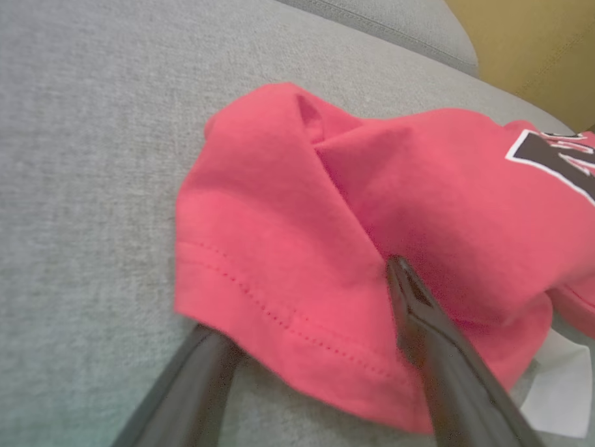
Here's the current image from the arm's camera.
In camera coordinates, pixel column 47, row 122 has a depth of 4 inches.
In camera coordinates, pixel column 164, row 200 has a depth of 4 inches.
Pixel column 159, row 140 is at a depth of 5 inches.
